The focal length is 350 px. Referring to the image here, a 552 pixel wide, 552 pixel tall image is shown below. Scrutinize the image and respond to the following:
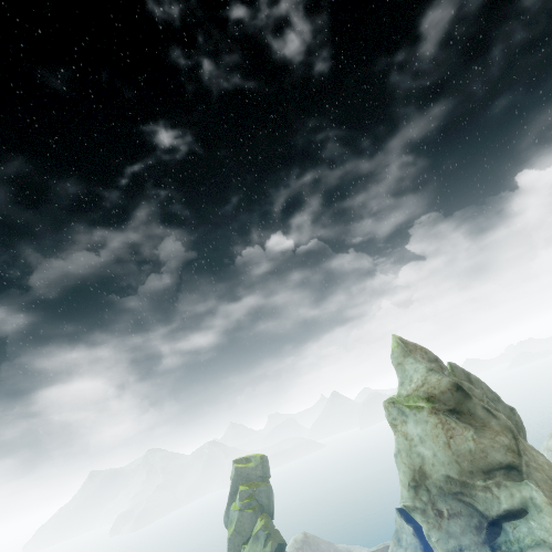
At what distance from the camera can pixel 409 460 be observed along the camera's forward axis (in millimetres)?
37360

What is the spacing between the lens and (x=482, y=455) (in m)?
34.1

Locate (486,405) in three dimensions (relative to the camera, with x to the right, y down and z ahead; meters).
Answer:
(22.10, 13.94, 37.21)

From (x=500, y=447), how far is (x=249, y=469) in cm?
4409

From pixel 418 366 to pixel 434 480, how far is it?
453 inches

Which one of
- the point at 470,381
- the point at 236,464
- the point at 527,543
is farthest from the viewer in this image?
the point at 236,464

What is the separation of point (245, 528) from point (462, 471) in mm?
40965

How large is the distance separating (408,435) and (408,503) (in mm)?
6527

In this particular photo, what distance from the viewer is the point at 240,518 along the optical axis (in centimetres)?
5969

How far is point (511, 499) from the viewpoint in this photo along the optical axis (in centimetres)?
3177

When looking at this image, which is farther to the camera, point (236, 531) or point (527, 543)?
point (236, 531)

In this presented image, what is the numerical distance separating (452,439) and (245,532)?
137ft

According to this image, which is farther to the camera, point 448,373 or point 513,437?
point 448,373

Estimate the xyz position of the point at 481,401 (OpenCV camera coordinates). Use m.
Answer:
(23.65, 14.73, 40.68)

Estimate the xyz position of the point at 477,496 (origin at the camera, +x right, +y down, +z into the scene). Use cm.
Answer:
(1902, 2109, 3345)

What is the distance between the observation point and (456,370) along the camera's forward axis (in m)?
50.1

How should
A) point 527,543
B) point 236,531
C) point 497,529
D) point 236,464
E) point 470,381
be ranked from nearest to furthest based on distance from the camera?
1. point 527,543
2. point 497,529
3. point 470,381
4. point 236,531
5. point 236,464

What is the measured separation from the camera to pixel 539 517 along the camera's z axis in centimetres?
3018

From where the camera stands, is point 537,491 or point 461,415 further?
point 461,415

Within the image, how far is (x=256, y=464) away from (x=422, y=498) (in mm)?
35637

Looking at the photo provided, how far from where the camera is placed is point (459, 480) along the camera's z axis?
34292 mm

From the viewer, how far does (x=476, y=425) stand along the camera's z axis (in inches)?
1428

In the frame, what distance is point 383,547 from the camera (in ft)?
183
